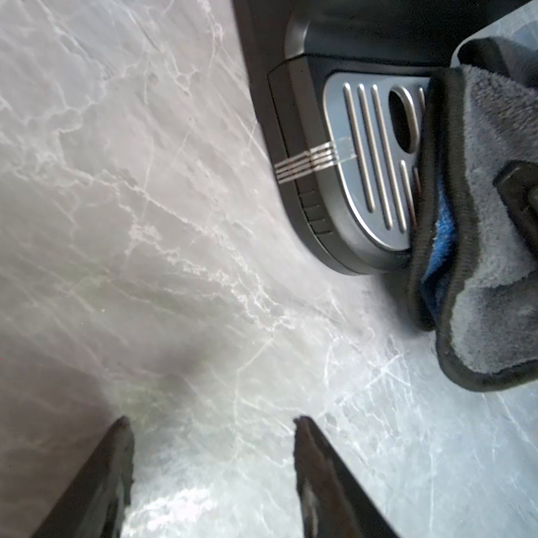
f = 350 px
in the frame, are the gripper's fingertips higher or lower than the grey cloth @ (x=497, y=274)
Lower
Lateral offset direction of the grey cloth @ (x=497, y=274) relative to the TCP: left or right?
Right
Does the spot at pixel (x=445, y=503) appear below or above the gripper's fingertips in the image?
Below
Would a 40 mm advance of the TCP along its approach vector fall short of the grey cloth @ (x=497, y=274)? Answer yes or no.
Yes
